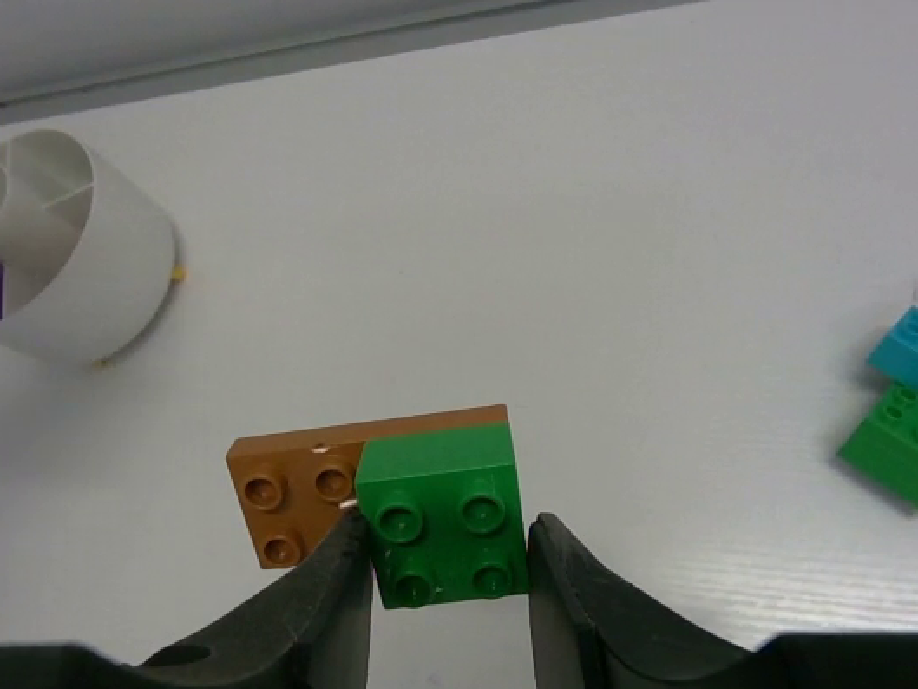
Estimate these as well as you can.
If this photo were flipped vertically, top to bottom, would the orange brick seen at (292, 478) be on the left or right side of the green brick seen at (436, 493)?
[1] right
[2] left
Answer: 2
If a tracker's offset is estimated x minus true x (rightward positive), and it put the estimate on the green brick seen at (436, 493) when the truth was the orange brick seen at (292, 478), is the offset positive or negative?
[1] negative
[2] positive
Answer: 2
